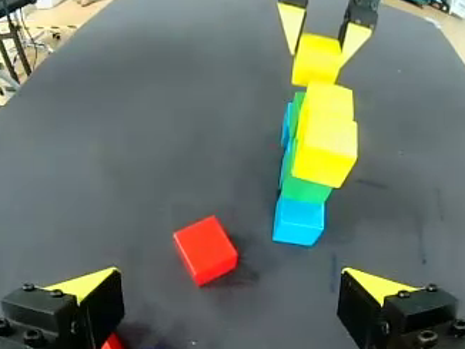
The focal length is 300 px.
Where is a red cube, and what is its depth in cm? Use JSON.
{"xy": [208, 252], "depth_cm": 17.5}
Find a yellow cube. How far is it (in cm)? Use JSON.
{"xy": [320, 60], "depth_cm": 20.0}
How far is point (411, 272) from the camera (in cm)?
20.1
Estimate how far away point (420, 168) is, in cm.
26.6
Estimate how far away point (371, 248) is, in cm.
21.3
